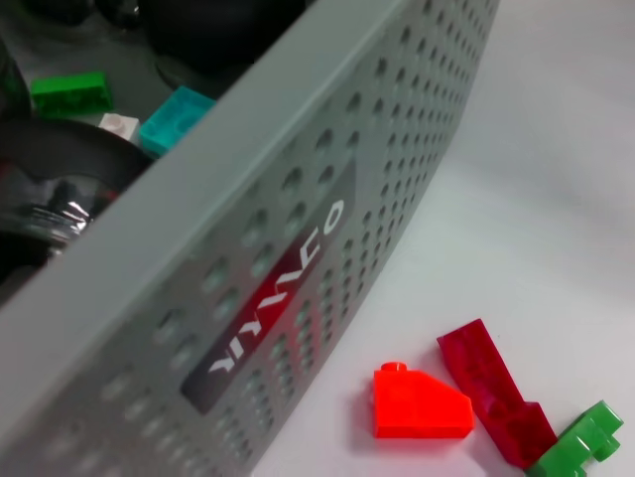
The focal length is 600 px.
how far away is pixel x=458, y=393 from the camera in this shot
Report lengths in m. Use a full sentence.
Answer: Pixel x=458, y=393 has a depth from the camera of 0.200 m.
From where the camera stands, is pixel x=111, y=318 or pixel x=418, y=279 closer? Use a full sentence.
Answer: When pixel x=111, y=318 and pixel x=418, y=279 are compared by distance to the camera, the closer is pixel x=111, y=318.
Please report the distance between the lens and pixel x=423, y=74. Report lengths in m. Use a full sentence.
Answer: The camera is separated from pixel x=423, y=74 by 0.143 m.
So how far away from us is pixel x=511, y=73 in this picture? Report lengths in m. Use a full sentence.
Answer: In camera coordinates, pixel x=511, y=73 has a depth of 0.291 m.
